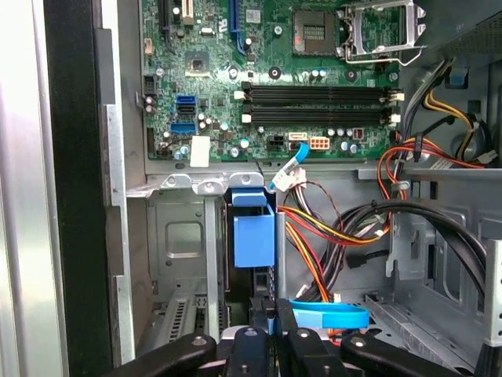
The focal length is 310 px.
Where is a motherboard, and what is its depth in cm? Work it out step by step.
Location: (249, 75)
Opposite edges: (143, 80), (398, 80)
Apparent size = 398 - 143 = 255 px
True size ≈ 24.1 cm
Depth = focal length × true size / apparent size = 310 × 24.1 / 255 = 29.3 cm
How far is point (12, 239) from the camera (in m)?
0.293
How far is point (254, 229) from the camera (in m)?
0.156
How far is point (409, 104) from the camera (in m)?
0.306
